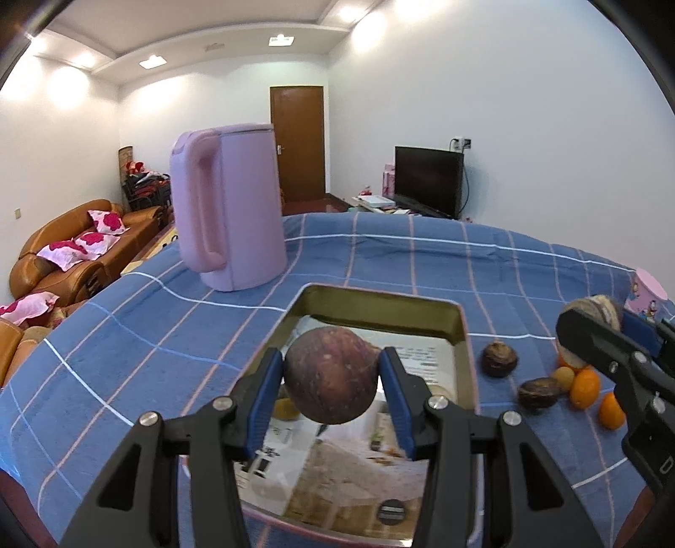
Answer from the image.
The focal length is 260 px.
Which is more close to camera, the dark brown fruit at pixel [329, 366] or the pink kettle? The dark brown fruit.
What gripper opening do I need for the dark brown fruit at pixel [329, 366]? 0.042 metres.
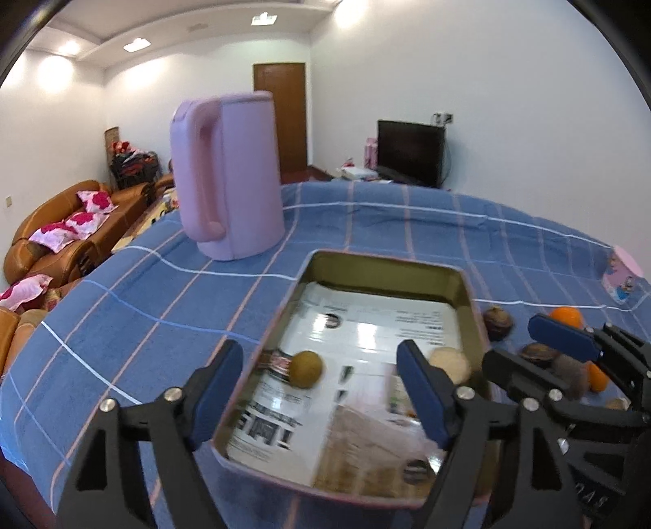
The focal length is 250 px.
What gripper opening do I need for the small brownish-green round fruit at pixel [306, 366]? 0.023 metres.
